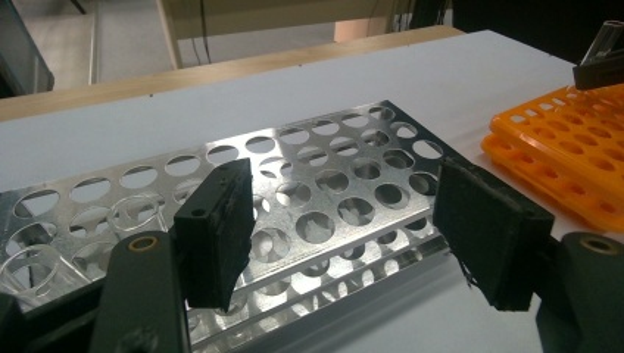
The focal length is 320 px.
From where the picture was taken, the surface at (392, 69) is about 45.3 cm away.
From where the picture was taken, the metal rack at (317, 177) is about 17.8 cm away.
From where the picture was taken, the surface at (239, 118) is about 35.0 cm away.
From where the picture was taken, the surface at (114, 44) is about 219.8 cm away.
